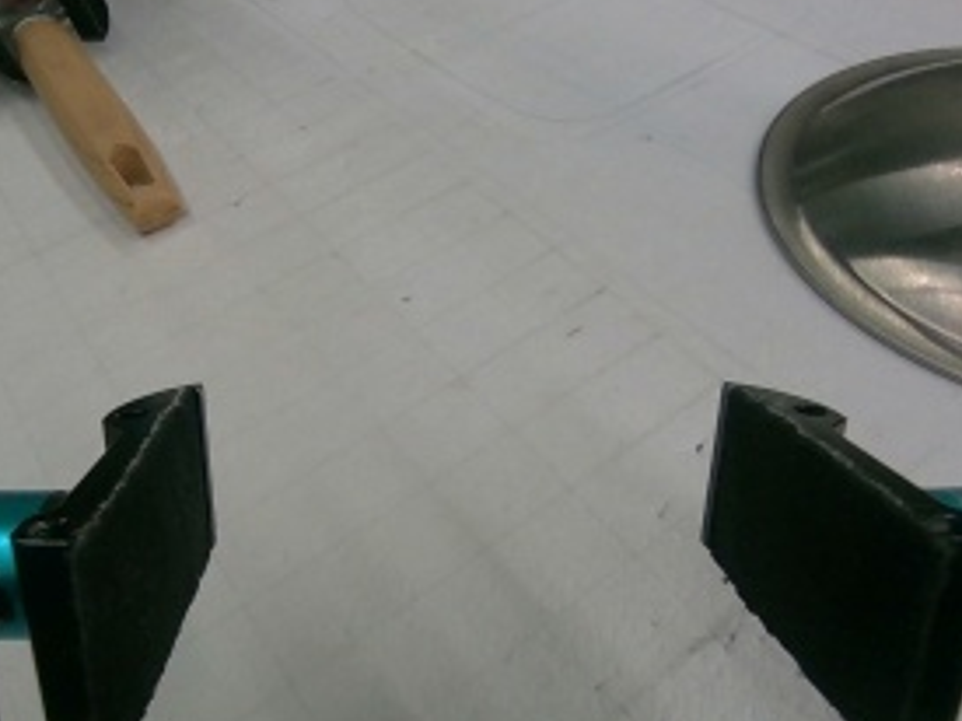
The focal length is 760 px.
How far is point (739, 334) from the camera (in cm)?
18.6
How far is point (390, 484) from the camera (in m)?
0.171
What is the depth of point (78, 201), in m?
0.244
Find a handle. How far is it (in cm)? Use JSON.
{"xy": [106, 134], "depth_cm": 23.6}
